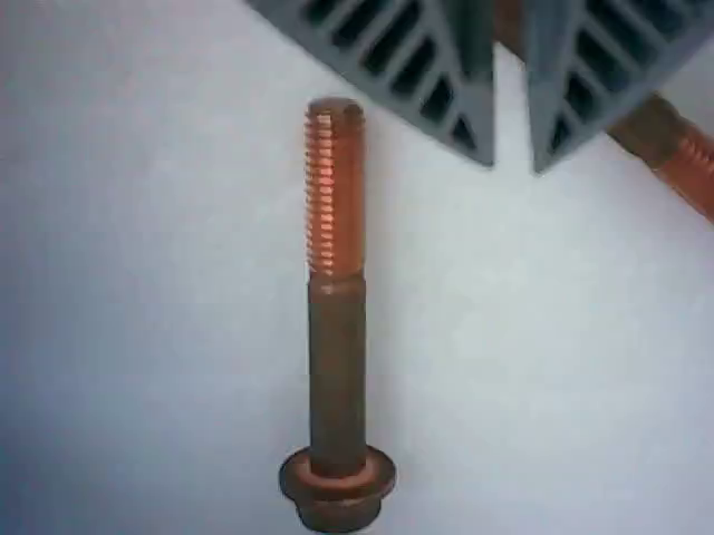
is pixel x=50, y=203 further away than 14 cm from cam
Answer yes or no.

yes

Now find how far pixel x=50, y=203 is from pixel x=18, y=78.

5.5 cm

Where along the depth axis is pixel x=297, y=444, counting from the camera?

21.0 cm

Please tell me the depth of pixel x=18, y=78 as seen from the camera.

21.4 cm

